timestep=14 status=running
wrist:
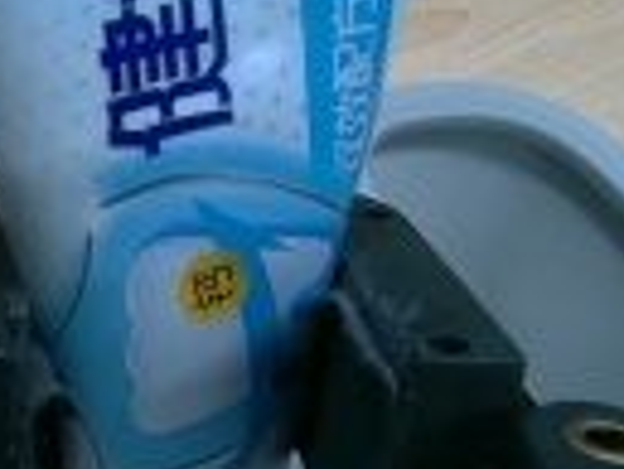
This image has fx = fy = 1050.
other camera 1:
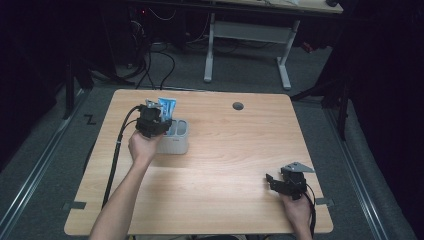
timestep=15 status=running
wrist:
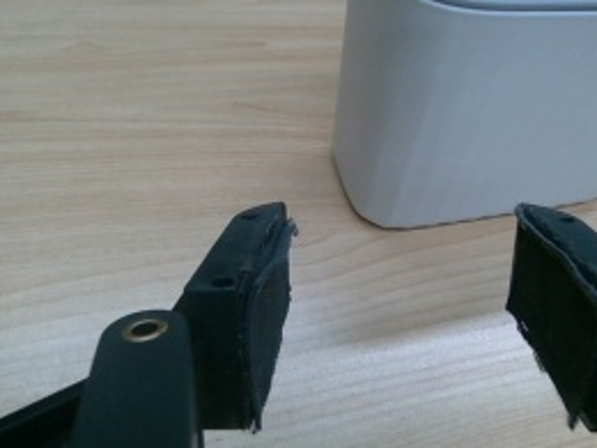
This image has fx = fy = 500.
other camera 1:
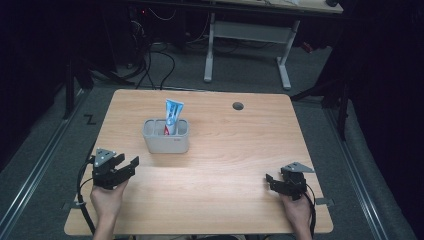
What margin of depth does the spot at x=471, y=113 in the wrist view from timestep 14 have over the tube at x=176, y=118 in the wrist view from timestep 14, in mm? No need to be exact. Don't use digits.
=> Sixty-three millimetres.
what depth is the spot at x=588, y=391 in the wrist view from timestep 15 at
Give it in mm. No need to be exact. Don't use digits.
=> Sixty-nine millimetres.
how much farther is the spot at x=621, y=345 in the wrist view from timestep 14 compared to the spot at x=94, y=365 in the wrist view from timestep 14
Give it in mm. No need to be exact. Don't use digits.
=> Sixty-one millimetres.
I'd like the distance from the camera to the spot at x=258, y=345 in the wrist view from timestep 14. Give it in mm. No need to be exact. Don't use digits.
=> Eighty-eight millimetres.
